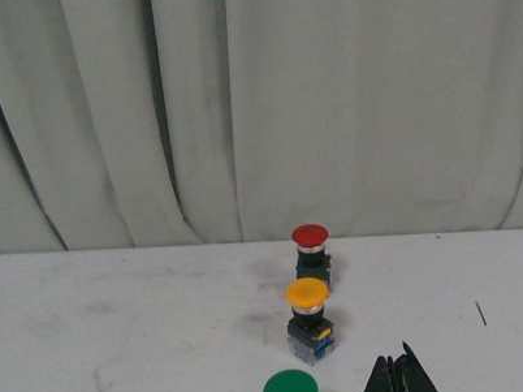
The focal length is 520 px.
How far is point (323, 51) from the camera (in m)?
0.510
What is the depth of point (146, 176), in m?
0.583
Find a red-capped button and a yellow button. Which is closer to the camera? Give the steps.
Red-capped button: pixel (311, 236), depth ≈ 53.3 cm
Yellow button: pixel (306, 292), depth ≈ 45.3 cm
Depths: 45.3 < 53.3
Closer: yellow button
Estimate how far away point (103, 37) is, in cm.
49.5
